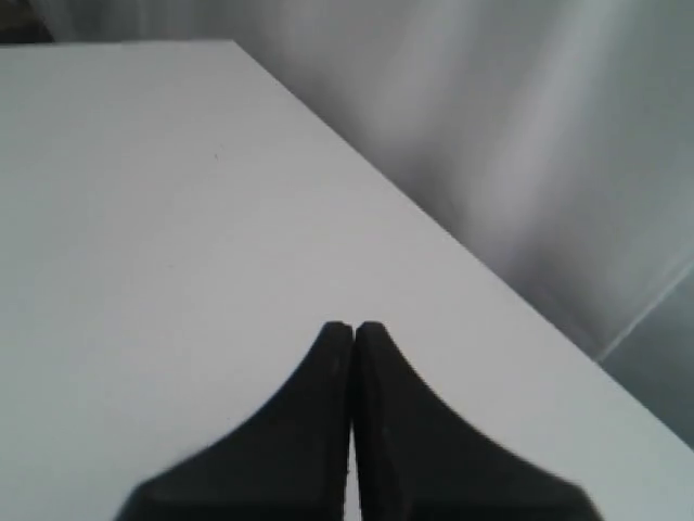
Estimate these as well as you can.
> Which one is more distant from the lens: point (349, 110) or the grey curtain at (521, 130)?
Point (349, 110)
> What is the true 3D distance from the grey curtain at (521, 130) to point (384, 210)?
About 0.189m
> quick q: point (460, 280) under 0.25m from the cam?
No
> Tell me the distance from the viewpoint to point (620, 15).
About 0.510m
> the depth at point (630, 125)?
About 0.541m
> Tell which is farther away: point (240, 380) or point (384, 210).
Point (384, 210)
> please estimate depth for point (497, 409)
About 0.490m
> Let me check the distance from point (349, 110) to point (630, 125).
About 0.402m
